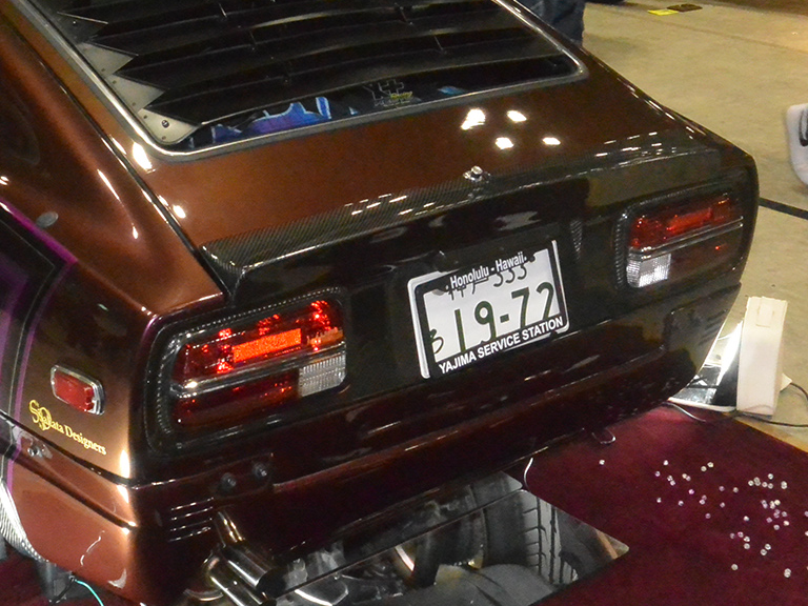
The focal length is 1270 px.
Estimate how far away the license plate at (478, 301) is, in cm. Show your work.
Opposite edges: (413, 328), (562, 289)
Actual size: about 26.1 cm
Size in the image = sqrt((562 - 413)^2 + (328 - 289)^2) = 154 px
Depth = focal length * actual size / size in the image = 1270 * 26.1 / 154 = 215.2 cm
